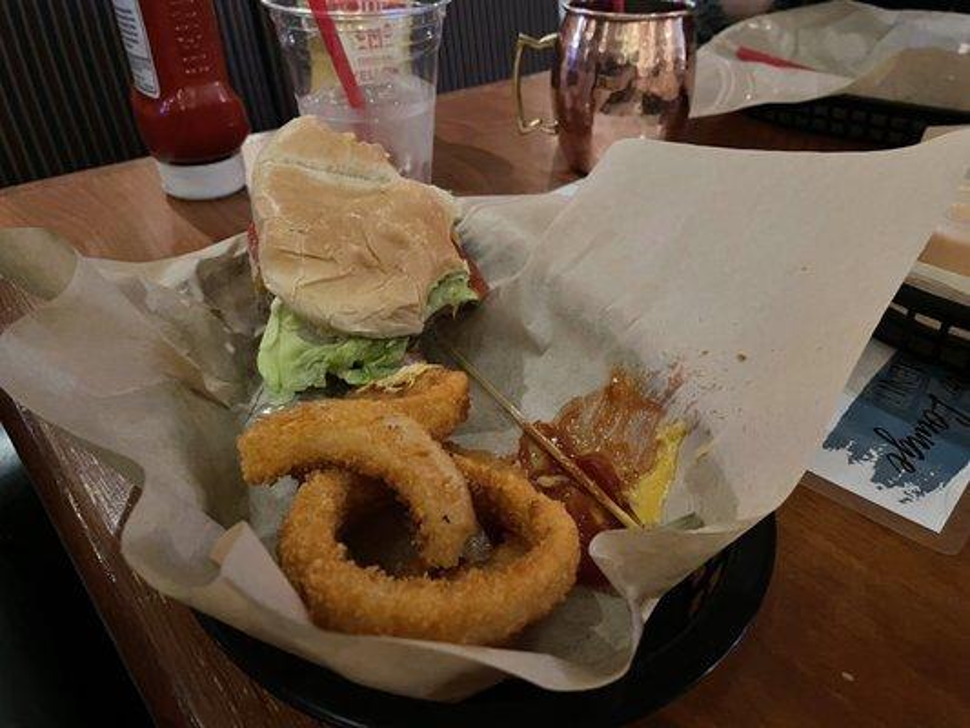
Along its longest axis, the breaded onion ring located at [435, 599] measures 8.2 cm.
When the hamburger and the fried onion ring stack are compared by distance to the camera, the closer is the fried onion ring stack.
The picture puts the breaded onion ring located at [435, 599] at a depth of 32.3 cm.
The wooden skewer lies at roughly 42.0 cm from the camera.
